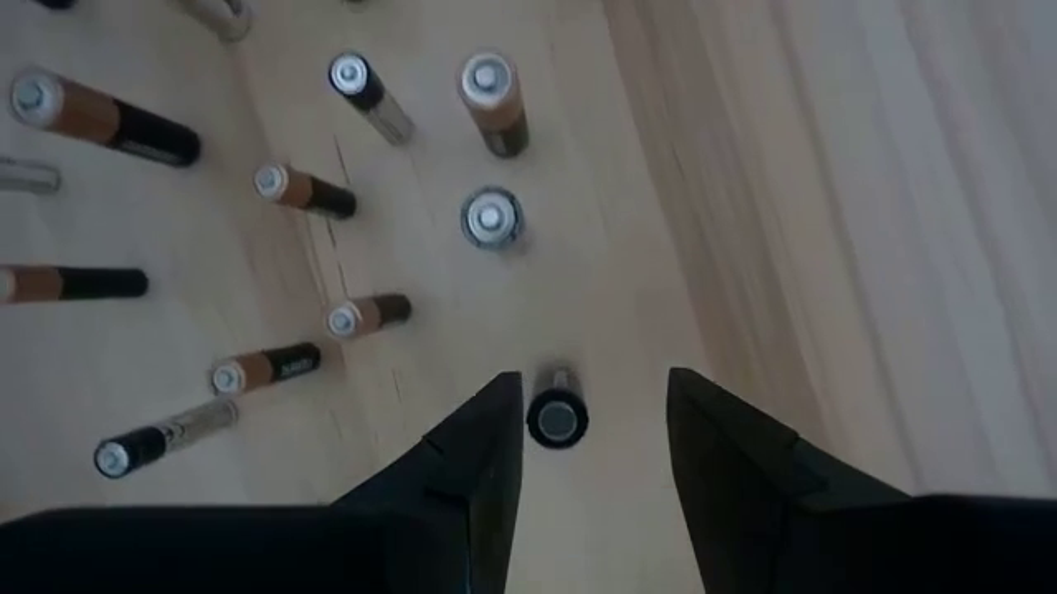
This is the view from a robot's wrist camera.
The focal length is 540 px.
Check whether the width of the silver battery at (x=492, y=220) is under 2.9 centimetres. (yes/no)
yes
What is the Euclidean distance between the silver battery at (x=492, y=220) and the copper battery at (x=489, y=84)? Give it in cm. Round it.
Just about 3 centimetres.
